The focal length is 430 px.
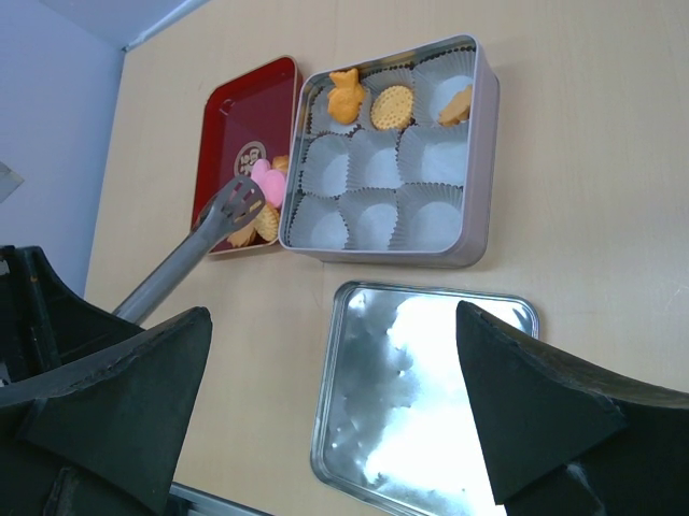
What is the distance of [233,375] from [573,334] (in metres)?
0.35

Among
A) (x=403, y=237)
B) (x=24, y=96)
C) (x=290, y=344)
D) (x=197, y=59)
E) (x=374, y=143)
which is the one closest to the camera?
(x=403, y=237)

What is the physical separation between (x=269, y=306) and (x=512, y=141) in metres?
0.29

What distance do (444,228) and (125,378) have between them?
307 mm

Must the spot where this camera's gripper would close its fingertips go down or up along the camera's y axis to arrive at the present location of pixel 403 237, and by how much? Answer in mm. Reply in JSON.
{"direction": "up", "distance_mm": 40}

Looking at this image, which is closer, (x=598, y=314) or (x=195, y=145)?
(x=598, y=314)

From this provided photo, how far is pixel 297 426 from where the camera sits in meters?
0.42

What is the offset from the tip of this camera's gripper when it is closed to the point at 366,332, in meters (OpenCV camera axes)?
(0.024, 0.047, 0.246)

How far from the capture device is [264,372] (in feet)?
1.49

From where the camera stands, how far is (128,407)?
9.4 cm

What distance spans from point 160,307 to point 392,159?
0.38 meters

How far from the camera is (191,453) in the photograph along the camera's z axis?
493mm

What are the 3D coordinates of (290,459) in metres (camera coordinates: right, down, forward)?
(-0.055, 0.195, 0.415)

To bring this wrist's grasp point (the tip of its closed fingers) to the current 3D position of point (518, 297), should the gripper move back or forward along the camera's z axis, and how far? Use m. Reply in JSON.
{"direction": "forward", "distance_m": 0.178}

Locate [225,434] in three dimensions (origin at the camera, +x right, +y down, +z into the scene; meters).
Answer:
(-0.134, 0.193, 0.469)

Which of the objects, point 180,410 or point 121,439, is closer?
point 121,439

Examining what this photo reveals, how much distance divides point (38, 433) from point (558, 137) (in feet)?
1.20

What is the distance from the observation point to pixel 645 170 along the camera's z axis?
297 millimetres

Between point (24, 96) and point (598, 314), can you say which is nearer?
point (598, 314)

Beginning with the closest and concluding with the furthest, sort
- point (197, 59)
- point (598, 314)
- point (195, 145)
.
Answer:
point (598, 314), point (195, 145), point (197, 59)

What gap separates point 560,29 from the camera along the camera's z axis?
0.35m

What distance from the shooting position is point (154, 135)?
0.69 m

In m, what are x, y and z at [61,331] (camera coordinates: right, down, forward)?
(-0.198, 0.049, 0.292)

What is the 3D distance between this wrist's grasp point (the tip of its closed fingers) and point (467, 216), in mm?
197

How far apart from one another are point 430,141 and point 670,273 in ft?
0.68

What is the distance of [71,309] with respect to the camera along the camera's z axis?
295 mm

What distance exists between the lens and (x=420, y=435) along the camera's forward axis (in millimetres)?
347
